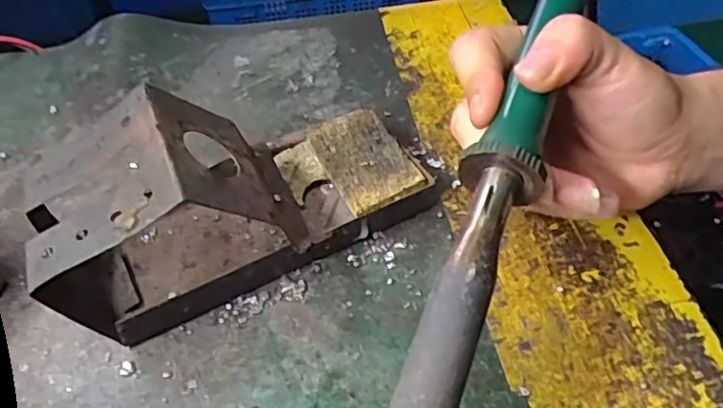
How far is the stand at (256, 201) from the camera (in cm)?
27.9
